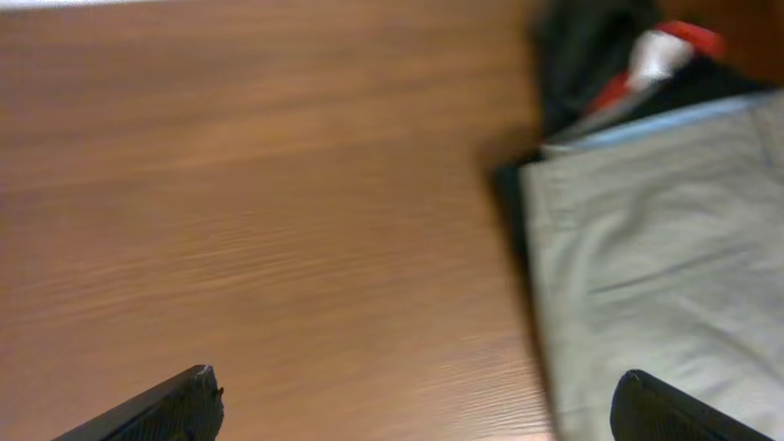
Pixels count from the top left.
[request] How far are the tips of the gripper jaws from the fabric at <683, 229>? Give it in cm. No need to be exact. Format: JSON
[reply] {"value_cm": 33}
